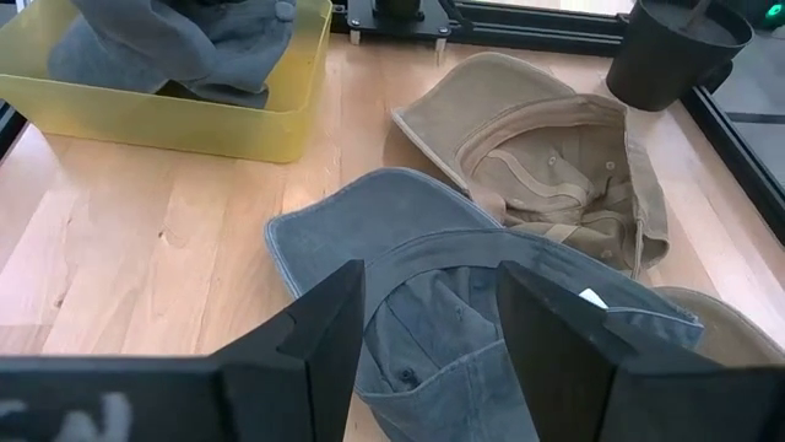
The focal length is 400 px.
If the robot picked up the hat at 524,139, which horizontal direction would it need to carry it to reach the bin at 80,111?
left
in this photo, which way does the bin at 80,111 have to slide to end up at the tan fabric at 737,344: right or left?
right
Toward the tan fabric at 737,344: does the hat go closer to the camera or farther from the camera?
closer
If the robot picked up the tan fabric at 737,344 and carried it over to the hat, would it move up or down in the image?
up
